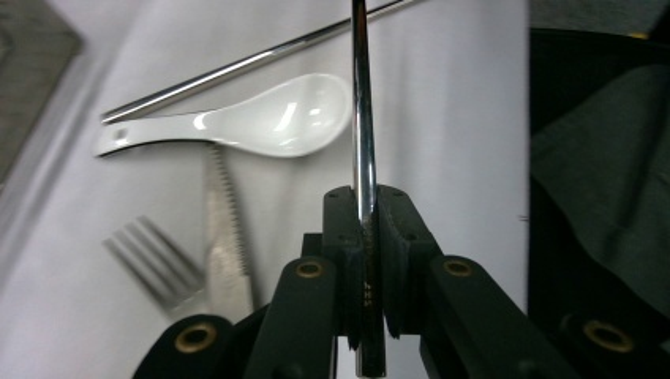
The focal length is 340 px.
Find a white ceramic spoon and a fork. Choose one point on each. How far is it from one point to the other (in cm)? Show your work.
White ceramic spoon: pixel (282, 123), depth ≈ 16.9 cm
Fork: pixel (149, 256), depth ≈ 15.9 cm
Difference in the image plane ≈ 8.8 cm
Depth difference = 16.9 - 15.9 = 1.0 cm
Distance = √(difference in the image plane² + depth difference²) = √(8.8² + 1.0²) = 8.9 cm
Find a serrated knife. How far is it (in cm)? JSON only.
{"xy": [229, 280], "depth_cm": 14.7}
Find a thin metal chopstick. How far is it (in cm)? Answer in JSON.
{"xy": [141, 106], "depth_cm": 18.6}
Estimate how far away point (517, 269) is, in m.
0.148
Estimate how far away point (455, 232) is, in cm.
15.4
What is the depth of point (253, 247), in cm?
15.7
